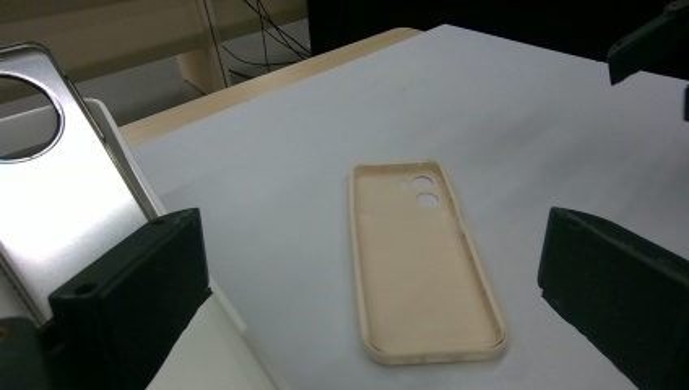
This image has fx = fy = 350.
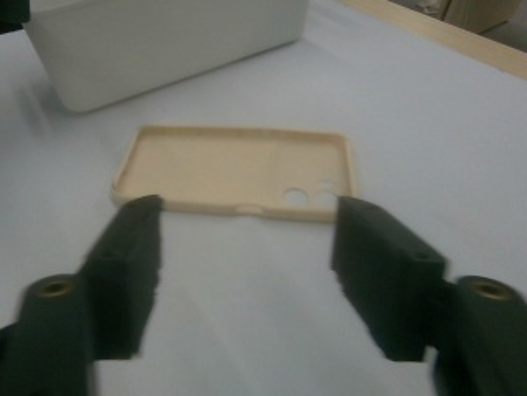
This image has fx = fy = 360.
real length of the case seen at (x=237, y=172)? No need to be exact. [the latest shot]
about 170 mm
